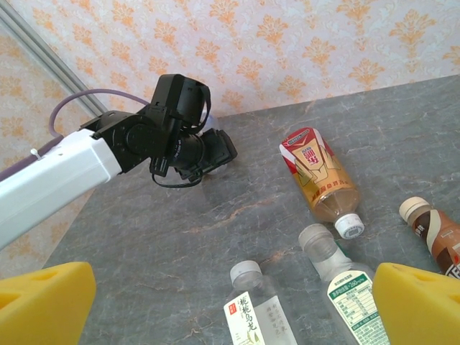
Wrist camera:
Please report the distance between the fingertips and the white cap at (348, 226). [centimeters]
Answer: The white cap at (348, 226) is 27.5cm away.
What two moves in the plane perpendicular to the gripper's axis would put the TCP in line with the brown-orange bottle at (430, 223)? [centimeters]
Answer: It's 21.2cm to the right and 11.0cm down in the gripper's frame.
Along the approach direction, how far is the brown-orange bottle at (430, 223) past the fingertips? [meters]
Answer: Still 0.176m.
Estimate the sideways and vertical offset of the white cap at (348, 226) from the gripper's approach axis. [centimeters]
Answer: To line the gripper up with the white cap at (348, 226) in its own frame, it should move 13.6cm to the right and 13.1cm down.
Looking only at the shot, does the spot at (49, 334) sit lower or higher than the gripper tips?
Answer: The spot at (49, 334) is lower in the shot.
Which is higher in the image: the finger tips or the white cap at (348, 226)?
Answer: In the image, the white cap at (348, 226) appears higher than the finger tips.
